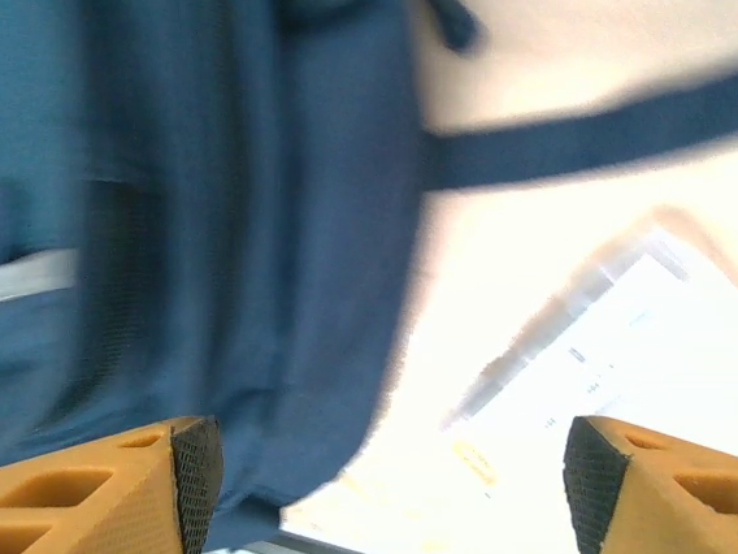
Seen from the camera, the dark strap at (625,130) lies at a depth of 17.3 cm.
Between the white packet at (612,362) and the bag at (172,207), the end effector is closest to the bag.
The arm's lateral step to align the jaws with the dark strap at (625,130) is 7.9 cm right.
